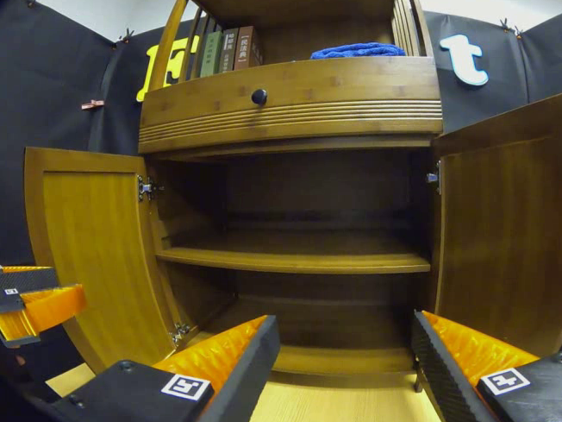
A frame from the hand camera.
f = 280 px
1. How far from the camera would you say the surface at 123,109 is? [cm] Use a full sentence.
The depth of the surface at 123,109 is 91.0 centimetres.
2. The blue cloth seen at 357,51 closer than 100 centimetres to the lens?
Yep.
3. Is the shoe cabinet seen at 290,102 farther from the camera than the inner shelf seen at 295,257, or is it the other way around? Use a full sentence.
Seen from the camera, of the shoe cabinet seen at 290,102 and the inner shelf seen at 295,257 the further one is the inner shelf.
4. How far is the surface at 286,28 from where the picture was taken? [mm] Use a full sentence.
Seen from the camera, the surface at 286,28 lies at a depth of 746 millimetres.
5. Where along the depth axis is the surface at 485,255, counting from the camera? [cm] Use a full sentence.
Relative to the camera, the surface at 485,255 sits at a depth of 23.3 centimetres.
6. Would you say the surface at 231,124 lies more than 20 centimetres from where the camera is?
Yep.
